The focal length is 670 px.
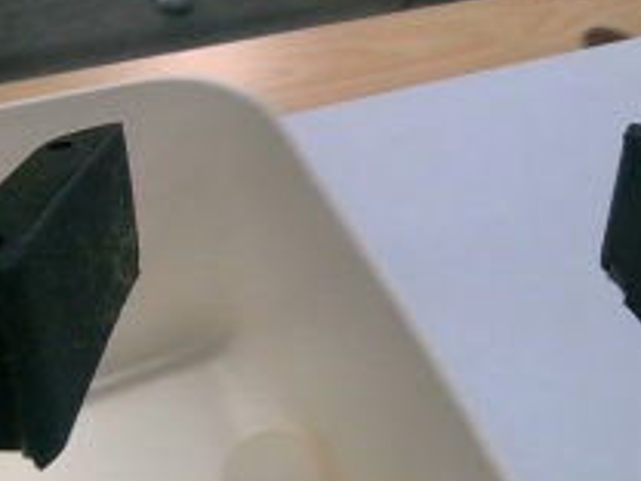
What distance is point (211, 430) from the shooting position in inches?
11.09

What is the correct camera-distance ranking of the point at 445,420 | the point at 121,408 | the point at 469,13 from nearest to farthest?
the point at 445,420 < the point at 121,408 < the point at 469,13

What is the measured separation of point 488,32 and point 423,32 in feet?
0.175

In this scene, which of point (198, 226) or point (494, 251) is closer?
point (198, 226)

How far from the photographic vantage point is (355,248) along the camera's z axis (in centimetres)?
17.5

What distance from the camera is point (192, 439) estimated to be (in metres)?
0.279

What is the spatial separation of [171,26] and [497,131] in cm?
126.7

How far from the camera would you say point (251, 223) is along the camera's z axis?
0.777 ft

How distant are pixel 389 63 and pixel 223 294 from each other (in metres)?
0.270

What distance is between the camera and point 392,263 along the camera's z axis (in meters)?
0.348

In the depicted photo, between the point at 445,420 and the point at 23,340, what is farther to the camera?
the point at 445,420

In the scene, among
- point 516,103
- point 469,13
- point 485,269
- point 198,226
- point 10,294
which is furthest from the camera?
point 469,13

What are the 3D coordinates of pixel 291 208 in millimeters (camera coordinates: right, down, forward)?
(-9, -10, 204)

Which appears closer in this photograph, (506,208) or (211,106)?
(211,106)

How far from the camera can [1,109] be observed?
0.191 m

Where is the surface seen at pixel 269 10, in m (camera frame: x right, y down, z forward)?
(-0.123, -0.555, 1.601)

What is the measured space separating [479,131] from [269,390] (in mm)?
221

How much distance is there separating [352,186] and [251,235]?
14.5cm

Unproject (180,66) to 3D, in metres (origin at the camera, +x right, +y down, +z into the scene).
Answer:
(-0.096, -0.120, 0.457)

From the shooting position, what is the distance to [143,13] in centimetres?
153.6

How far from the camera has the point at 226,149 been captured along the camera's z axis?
0.697 ft

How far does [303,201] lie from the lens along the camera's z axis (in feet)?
0.635

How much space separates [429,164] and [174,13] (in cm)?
131.6
